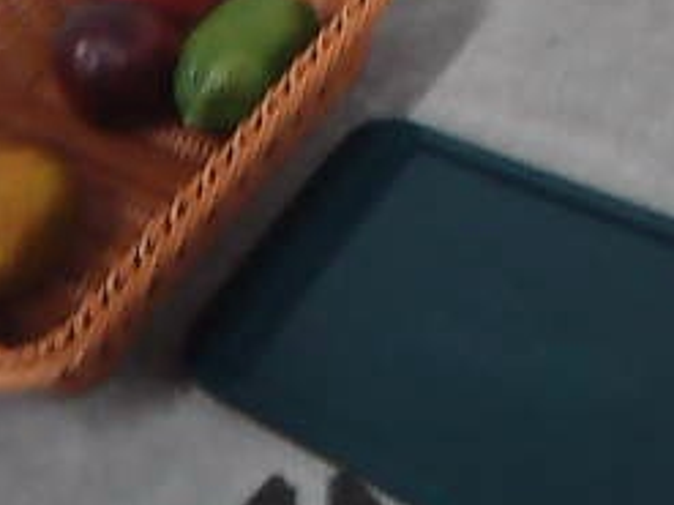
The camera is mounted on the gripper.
Q: depth from camera for the dark purple fruit seen at [115, 47]
In mm, please.
A: 553 mm
Q: Let me know whether the dark purple fruit seen at [115, 47] exceeds 80 mm in width. Reply YES or NO.
A: NO
